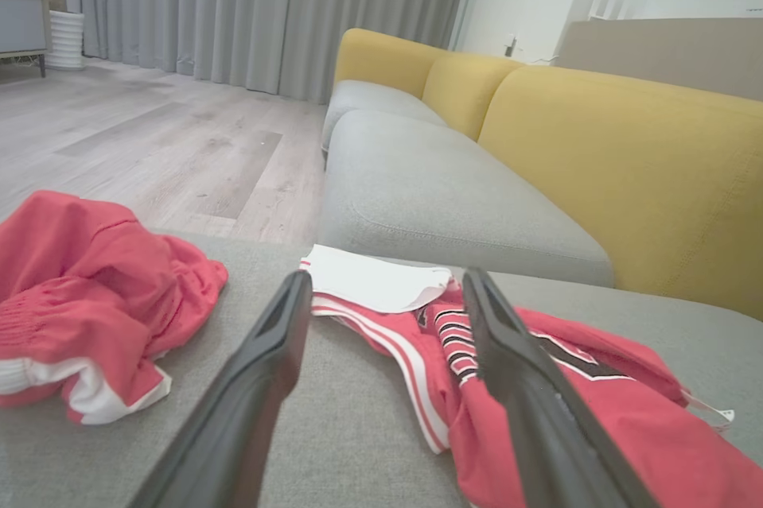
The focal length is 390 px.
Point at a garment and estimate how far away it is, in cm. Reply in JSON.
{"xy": [47, 311], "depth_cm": 17.3}
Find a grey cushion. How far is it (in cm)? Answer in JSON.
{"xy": [429, 203], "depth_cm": 73.0}
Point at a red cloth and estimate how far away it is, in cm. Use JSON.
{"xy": [701, 478], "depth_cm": 20.6}
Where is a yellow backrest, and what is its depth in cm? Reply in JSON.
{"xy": [701, 177], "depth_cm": 67.4}
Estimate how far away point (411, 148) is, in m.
1.077
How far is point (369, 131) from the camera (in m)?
1.190
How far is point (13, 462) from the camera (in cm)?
18.3
